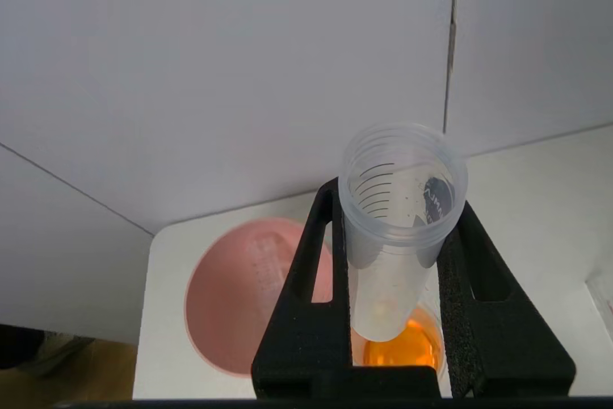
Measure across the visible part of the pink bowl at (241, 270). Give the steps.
Actual size ≈ 14.1 cm
Edge pixels: (206, 360), (260, 219)
Size in the image = √((260 - 206)² + (360 - 219)²) = 151 px
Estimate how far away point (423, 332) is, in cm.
37.2
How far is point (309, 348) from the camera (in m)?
0.070
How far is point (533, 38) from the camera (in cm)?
31.2
